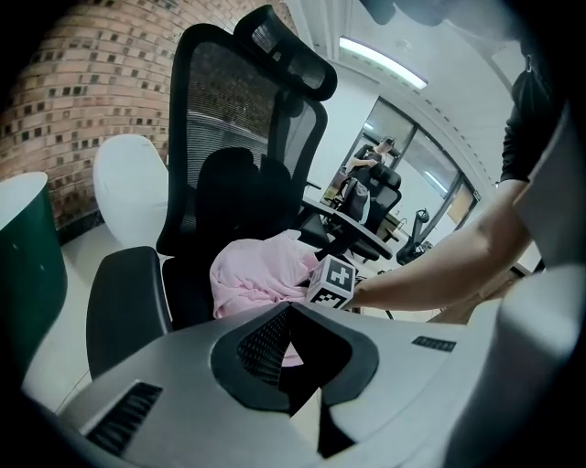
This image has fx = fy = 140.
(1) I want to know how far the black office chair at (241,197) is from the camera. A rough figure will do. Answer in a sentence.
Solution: From where the picture was taken, the black office chair at (241,197) is about 37 cm away.
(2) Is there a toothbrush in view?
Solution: no
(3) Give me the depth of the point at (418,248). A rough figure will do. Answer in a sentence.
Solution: Along the camera's viewing axis, the point at (418,248) is 141 cm out.
